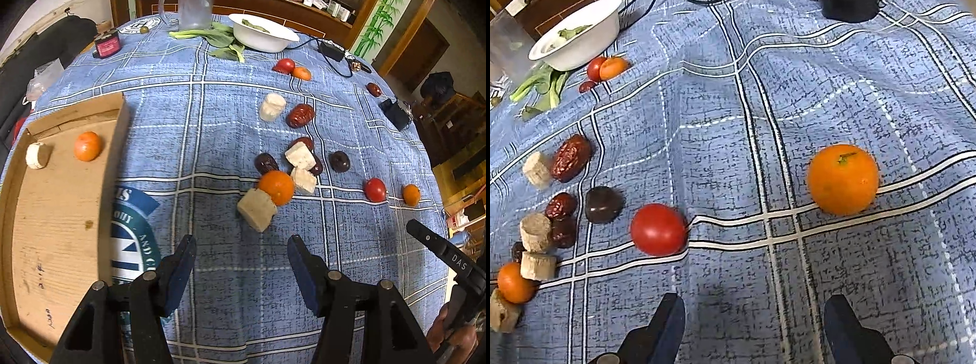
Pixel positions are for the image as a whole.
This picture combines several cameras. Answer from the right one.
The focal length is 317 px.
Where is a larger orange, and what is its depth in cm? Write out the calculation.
Position in the image: (843, 179)
Endpoints: (836, 143), (849, 215)
Size in the image = sqrt((849 - 836)^2 + (215 - 143)^2) = 73 px
Real size: about 3.5 cm
Distance from the camera = focal length * real size / size in the image = 317 * 3.5 / 73 = 15.2 cm
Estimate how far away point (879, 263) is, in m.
0.144
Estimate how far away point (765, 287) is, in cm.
15.6
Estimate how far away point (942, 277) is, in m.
0.129
